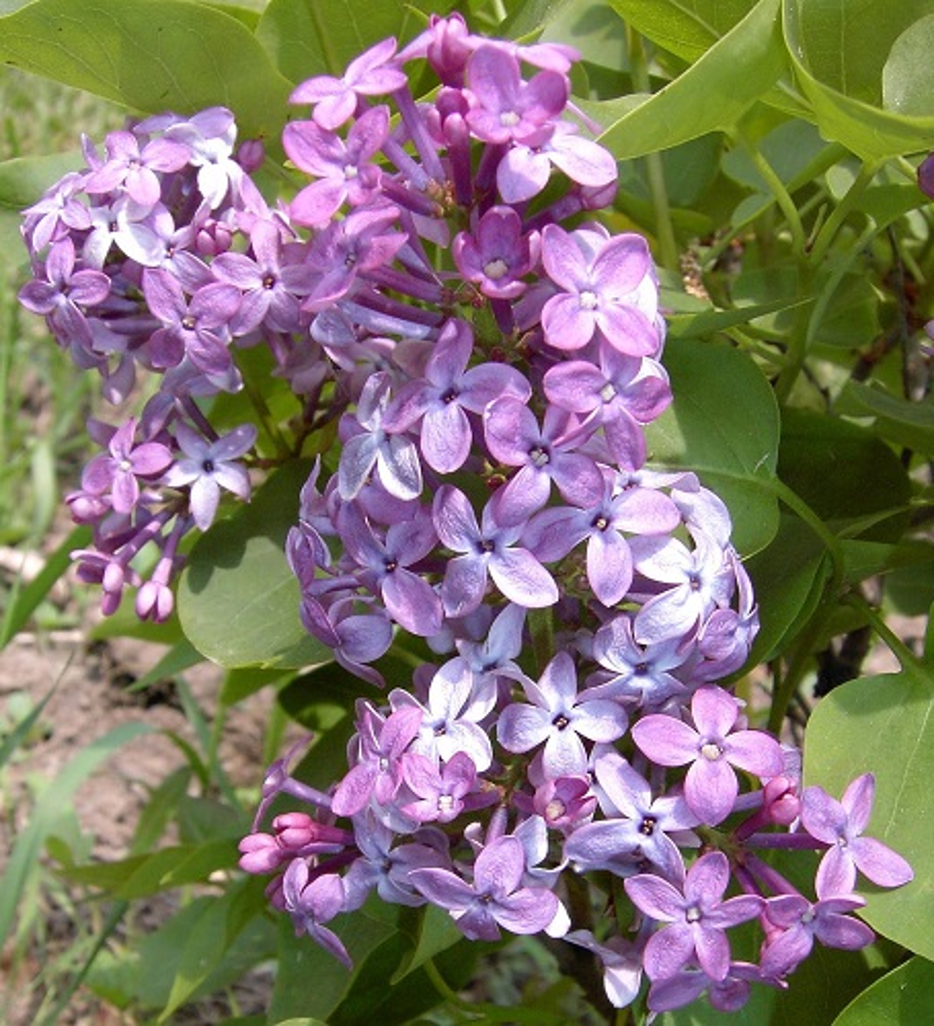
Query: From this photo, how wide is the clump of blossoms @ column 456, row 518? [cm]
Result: 8.0 cm.
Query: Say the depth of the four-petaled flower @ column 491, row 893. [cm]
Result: 31.1 cm.
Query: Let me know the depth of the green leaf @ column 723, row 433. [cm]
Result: 35.2 cm.
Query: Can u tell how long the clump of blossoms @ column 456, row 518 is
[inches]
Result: 5.4 in.
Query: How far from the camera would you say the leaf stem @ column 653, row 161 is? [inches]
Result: 15.8 in.
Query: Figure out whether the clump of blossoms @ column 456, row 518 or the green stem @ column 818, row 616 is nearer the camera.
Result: The clump of blossoms.
